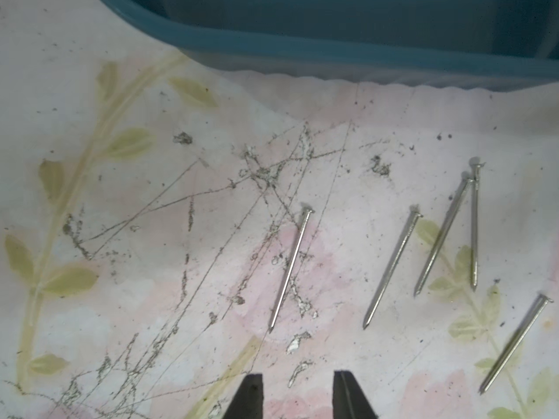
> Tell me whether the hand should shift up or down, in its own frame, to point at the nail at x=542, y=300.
The gripper should go down.
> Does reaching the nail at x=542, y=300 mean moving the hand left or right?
I'm going with right.
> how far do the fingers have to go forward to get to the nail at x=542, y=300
Still 0.089 m.
